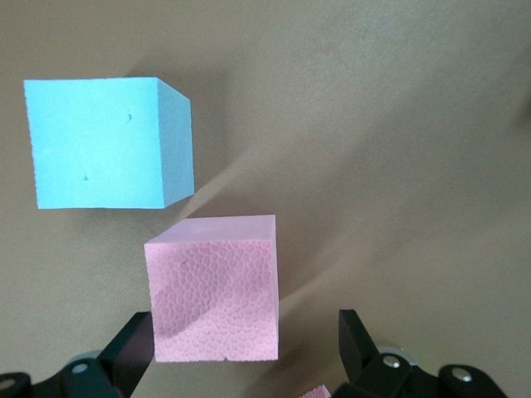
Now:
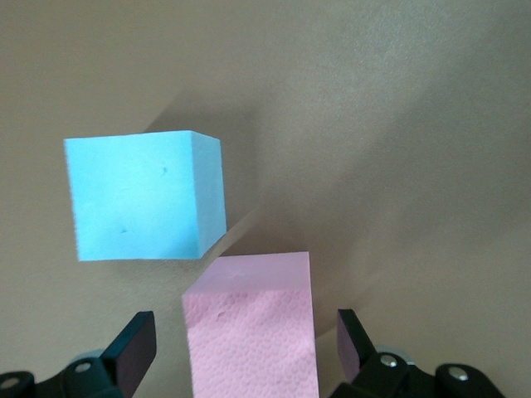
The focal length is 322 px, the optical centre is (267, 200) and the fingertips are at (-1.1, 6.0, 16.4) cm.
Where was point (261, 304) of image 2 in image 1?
[224, 253]
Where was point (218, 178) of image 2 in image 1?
[187, 137]
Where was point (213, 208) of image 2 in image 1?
[180, 164]
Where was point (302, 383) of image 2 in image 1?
[261, 332]
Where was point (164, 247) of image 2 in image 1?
[127, 196]
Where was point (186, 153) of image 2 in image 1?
[151, 101]
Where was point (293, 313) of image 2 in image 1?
[255, 262]
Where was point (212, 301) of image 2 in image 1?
[175, 250]
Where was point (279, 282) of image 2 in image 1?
[242, 234]
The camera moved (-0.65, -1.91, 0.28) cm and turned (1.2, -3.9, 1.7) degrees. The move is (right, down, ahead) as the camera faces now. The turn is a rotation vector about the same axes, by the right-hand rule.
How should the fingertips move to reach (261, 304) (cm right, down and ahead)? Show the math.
In image 1: (224, 253)
Lens distortion: small
Corrected for the turn = (224, 253) rotated by (-1.2, 3.9, -1.7) degrees = (248, 261)
Disparity in y = 261 - 304 = -43 px
Pixels from centre = 261 - 200 = 61 px
Depth = (focal length * move down - pixels from centre * move ahead) / disparity = (322 * (-1.91) - 61 * 0.28) / (-43) = (-615.02 - 17.08) / (-43) = -632.1 / (-43) = 14.7 cm
Right of the camera = (x - centre x) * depth / focal length = (261 - 267) * 14.7 / 322 = -0.3 cm
Down from the camera = (y - centre y) * depth / focal length = (304 - 200) * 14.7 / 322 = 4.7 cm
Offset = (right, down, depth) - fingertips = (-0.3, 4.7, 14.7) - (-1.1, 6.0, 16.4) = (0.8, -1.3, -1.7) cm
Would closing now pinch that exact spot? maybe
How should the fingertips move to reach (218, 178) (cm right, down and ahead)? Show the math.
In image 1: (187, 137)
Lens distortion: small
Corrected for the turn = (187, 137) rotated by (-1.2, 3.9, -1.7) degrees = (208, 147)
Disparity in y = 147 - 178 = -31 px
Pixels from centre = 147 - 200 = -53 px
Depth = (focal length * move down - pixels from centre * move ahead) / disparity = (322 * (-1.91) - (-53) * 0.28) / (-31) = (-615.02 - (-14.84)) / (-31) = -600.18 / (-31) = 19.4 cm
Right of the camera = (x - centre x) * depth / focal length = (218 - 267) * 19.4 / 322 = -3.0 cm
Down from the camera = (y - centre y) * depth / focal length = (178 - 200) * 19.4 / 322 = -1.3 cm
Offset = (right, down, depth) - fingertips = (-3.0, -1.3, 19.4) - (-1.1, 6.0, 16.4) = (-1.9, -7.3, 3.0) cm
Would closing now pinch that exact spot? no
